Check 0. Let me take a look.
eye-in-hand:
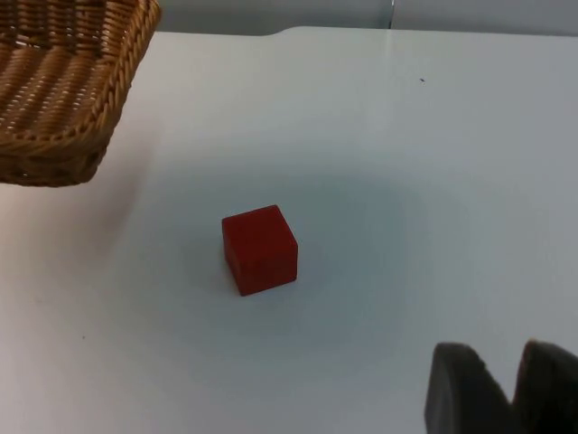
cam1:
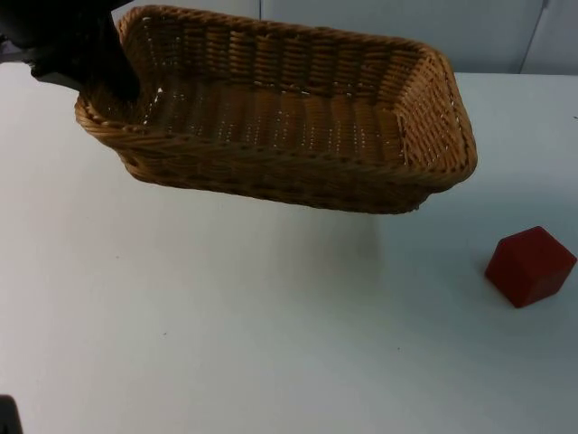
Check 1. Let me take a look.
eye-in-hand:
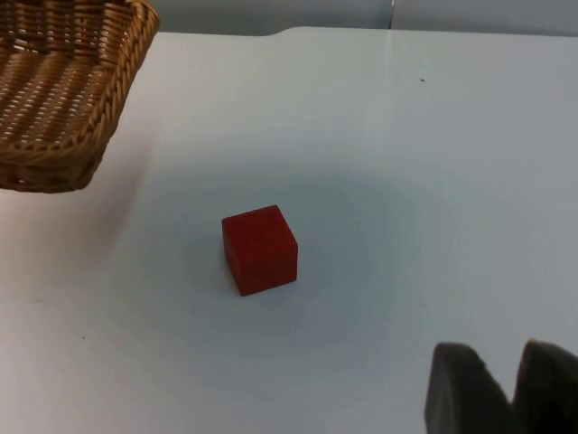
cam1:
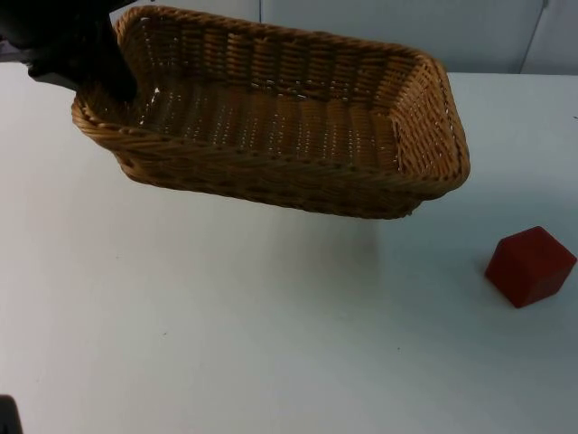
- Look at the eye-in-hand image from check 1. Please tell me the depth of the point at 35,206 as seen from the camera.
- 53.4 cm
